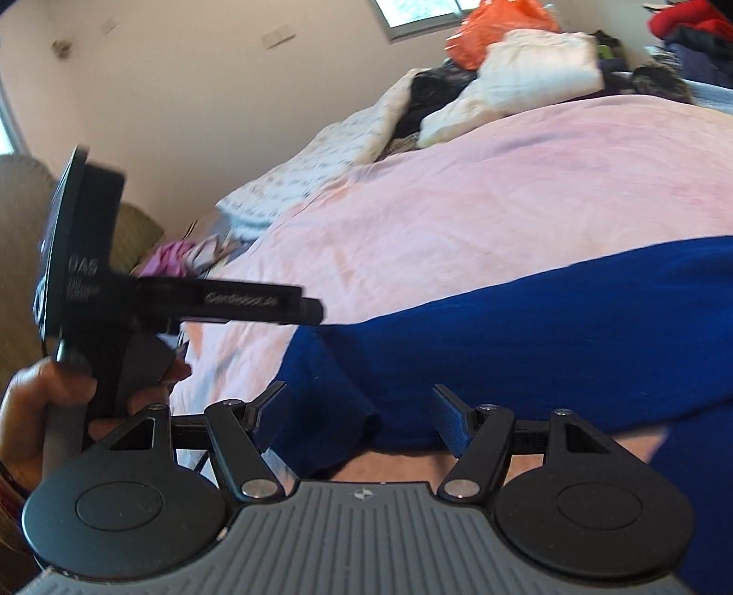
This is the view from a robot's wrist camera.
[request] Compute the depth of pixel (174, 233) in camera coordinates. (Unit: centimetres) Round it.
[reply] about 186 cm
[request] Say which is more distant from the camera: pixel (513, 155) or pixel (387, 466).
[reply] pixel (513, 155)
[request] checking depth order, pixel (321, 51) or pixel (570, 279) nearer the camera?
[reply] pixel (570, 279)
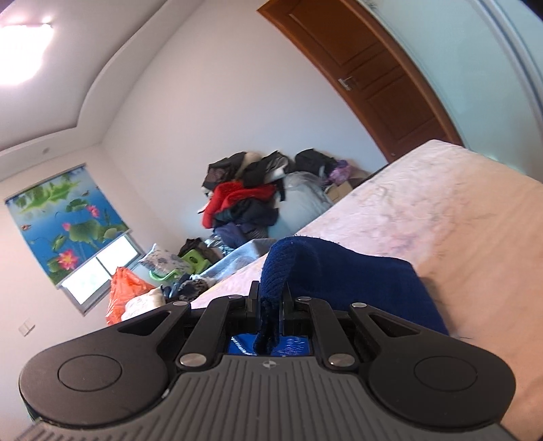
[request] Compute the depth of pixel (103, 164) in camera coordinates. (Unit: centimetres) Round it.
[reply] about 287 cm
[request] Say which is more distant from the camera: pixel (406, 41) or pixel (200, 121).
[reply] pixel (200, 121)
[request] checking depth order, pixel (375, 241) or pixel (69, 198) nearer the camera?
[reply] pixel (375, 241)
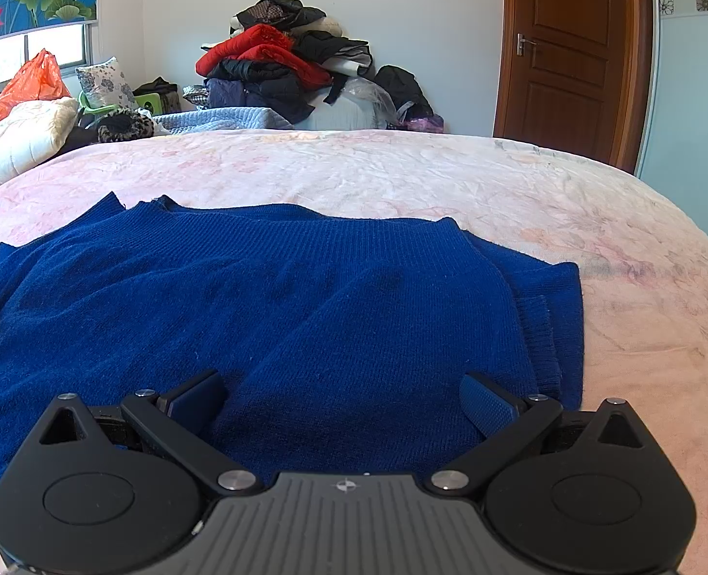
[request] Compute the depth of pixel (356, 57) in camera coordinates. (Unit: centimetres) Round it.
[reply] about 173 cm
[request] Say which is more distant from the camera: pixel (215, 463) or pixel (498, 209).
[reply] pixel (498, 209)
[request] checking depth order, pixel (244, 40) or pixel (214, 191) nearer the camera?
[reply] pixel (214, 191)
